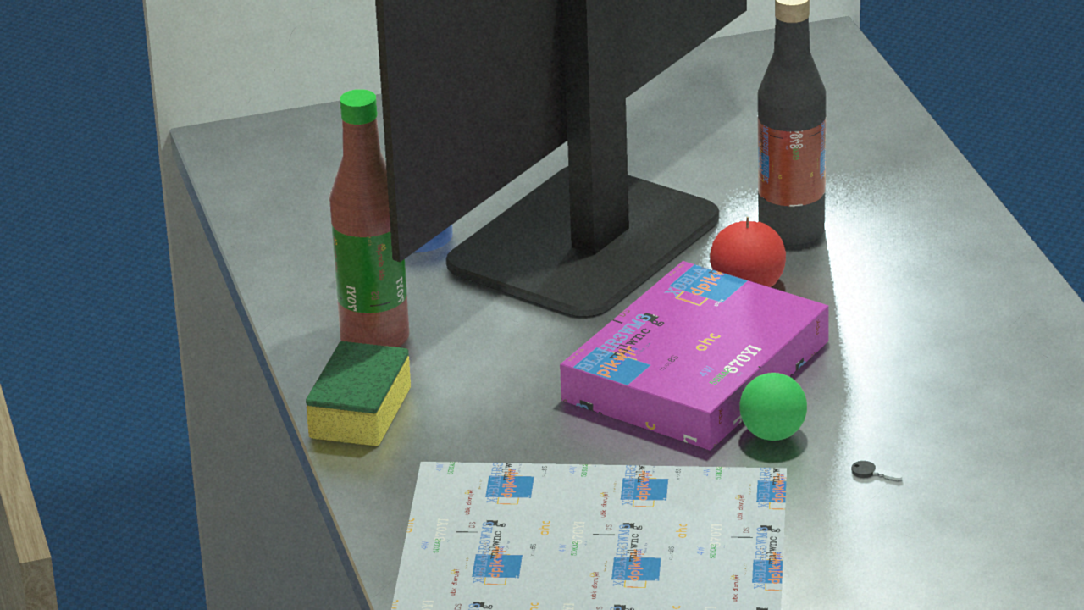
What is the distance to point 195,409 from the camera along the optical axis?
11.523 feet

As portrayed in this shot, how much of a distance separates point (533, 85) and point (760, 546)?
0.49 m

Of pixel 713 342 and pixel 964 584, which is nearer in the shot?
pixel 964 584

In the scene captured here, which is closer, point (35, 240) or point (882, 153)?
point (882, 153)

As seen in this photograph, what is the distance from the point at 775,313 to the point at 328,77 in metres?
0.62

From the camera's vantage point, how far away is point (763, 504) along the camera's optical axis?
9.116 feet

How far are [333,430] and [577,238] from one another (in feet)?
1.14

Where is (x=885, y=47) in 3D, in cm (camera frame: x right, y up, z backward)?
(49.3, 36.9, -502.7)

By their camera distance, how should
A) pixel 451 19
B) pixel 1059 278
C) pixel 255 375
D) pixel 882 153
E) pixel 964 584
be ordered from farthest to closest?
pixel 255 375
pixel 882 153
pixel 1059 278
pixel 451 19
pixel 964 584

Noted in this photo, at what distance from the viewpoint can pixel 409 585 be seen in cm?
270.2

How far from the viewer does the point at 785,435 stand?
111.63 inches

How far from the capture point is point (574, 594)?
2.69 meters

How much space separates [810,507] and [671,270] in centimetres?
38.2

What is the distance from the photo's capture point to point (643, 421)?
113.12 inches

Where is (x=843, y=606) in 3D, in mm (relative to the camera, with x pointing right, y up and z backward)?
(229, -229, -2661)

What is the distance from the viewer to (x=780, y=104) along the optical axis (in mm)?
3049

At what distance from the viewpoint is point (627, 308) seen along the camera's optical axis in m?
2.97
